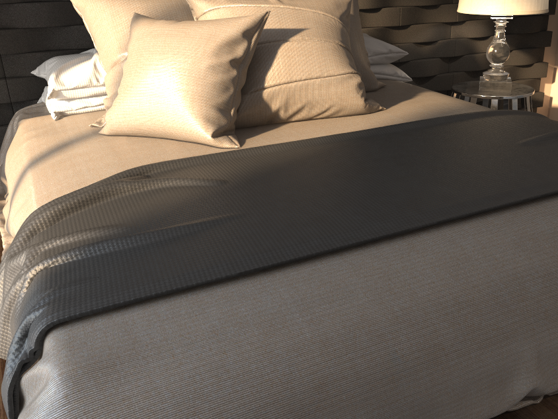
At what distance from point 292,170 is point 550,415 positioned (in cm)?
82

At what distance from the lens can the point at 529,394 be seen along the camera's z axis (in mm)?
1155

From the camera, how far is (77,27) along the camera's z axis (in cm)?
261

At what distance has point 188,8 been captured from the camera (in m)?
2.20

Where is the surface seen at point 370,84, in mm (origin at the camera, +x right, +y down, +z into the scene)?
(386, -525, 2426)

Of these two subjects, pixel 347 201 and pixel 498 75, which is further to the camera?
pixel 498 75

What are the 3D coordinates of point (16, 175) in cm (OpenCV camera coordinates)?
(-84, -11, 195)

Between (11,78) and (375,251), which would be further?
(11,78)

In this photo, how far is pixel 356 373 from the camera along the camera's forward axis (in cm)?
97

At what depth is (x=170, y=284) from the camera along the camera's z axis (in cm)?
107

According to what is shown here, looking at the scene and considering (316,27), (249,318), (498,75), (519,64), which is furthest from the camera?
(519,64)

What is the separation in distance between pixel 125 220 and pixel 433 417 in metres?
0.76

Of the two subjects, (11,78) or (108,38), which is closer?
(108,38)

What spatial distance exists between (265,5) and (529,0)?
1.50m

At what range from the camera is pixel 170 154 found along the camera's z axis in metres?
1.75

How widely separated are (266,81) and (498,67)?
5.65 feet

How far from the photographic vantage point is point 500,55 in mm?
3031

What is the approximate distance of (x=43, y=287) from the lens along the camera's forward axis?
3.70ft

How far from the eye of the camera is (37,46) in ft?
8.51

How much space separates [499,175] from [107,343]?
3.30 ft

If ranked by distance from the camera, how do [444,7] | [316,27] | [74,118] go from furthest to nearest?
[444,7], [74,118], [316,27]

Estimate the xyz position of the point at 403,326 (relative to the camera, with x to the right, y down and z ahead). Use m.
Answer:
(0.22, 0.21, 1.03)

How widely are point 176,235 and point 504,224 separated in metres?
0.71
